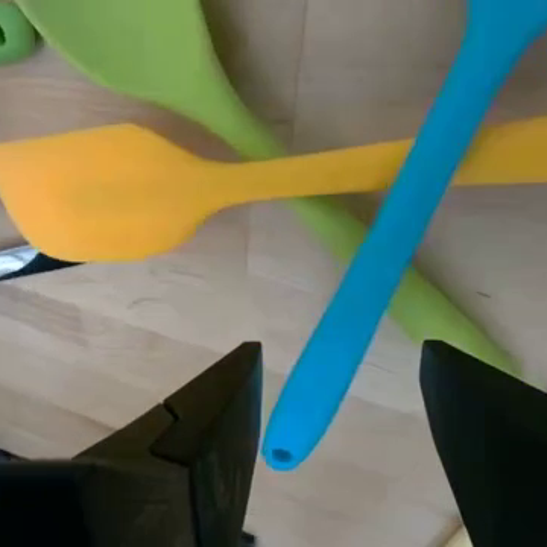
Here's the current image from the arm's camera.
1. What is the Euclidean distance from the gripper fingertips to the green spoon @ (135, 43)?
The straight-line distance between the gripper tips and the green spoon @ (135, 43) is 9.1 cm.
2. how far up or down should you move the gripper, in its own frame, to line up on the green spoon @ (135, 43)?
For the arm to point straight at the green spoon @ (135, 43), its up/down shift in the gripper's own frame is 6.7 cm up.
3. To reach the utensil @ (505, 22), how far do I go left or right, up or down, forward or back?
Getting the fingertips onto the utensil @ (505, 22) requires moving 3.0 cm to the right, 6.8 cm up and 0.8 cm forward.
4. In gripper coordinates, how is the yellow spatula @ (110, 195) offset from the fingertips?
In the tool frame, the yellow spatula @ (110, 195) is offset from the fingertips by 6.1 cm to the left, 2.9 cm up and 4.0 cm forward.
